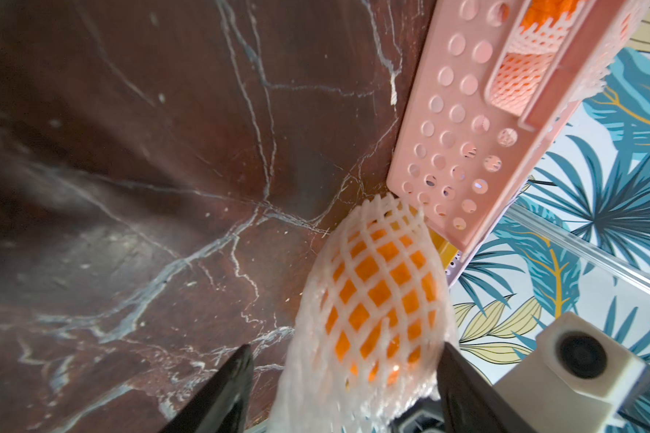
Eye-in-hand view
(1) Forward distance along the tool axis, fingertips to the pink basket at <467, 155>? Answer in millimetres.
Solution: approx. 82 millimetres
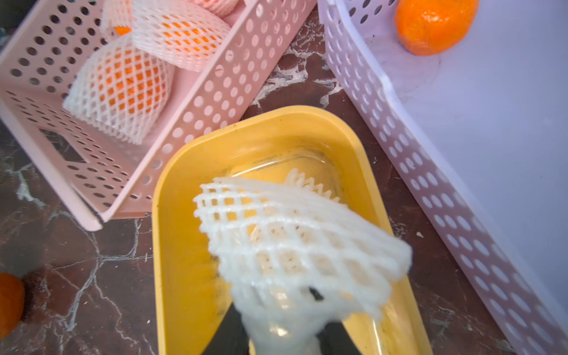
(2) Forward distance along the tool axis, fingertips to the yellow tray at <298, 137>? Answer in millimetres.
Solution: approx. 114 millimetres
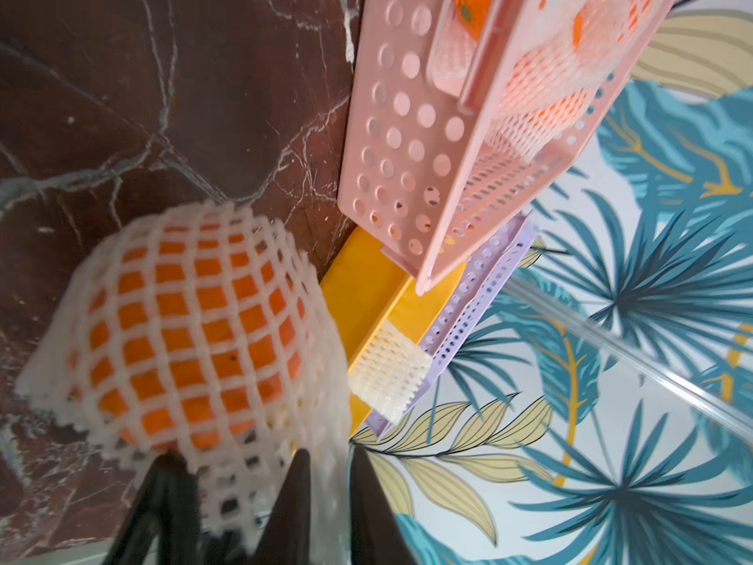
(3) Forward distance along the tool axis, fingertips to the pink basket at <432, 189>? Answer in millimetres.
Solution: approx. 95 millimetres
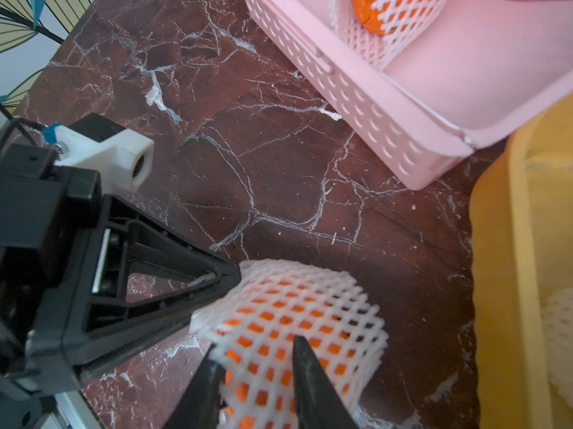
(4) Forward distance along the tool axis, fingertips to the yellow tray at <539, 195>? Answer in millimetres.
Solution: approx. 78 millimetres
